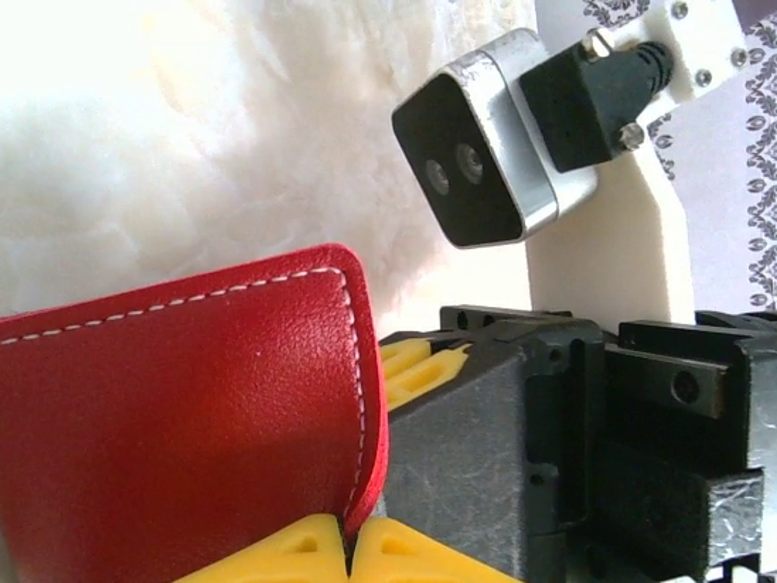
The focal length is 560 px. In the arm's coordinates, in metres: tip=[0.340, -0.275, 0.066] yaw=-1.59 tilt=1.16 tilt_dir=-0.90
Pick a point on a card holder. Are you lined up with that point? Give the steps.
Card holder: at (170, 452)
Spot straight below the gripper: (140, 522)
Gap right in the picture ≈ -0.023 m, after correcting for the viewing angle (in raw pixels, the point is right of the landing spot)
Gap up in the picture ≈ 0.016 m
Picture right, in the arm's axes = (cos(yaw), sin(yaw)) = (cos(-1.59), sin(-1.59)) = (-0.019, -1.000)
Picture up, in the arm's axes = (-sin(yaw), cos(yaw)) = (1.000, -0.019)
Move = gap right × picture right + gap up × picture up = -0.023 × (-0.019, -1.000) + 0.016 × (1.000, -0.019) = (0.016, 0.023) m
Target = tip + move = (0.340, -0.275) + (0.016, 0.023) = (0.356, -0.252) m
Length of the move = √(0.016² + 0.023²) = 0.028 m
Lined up (within 0.02 m)? 0.028 ≥ 0.02, so no
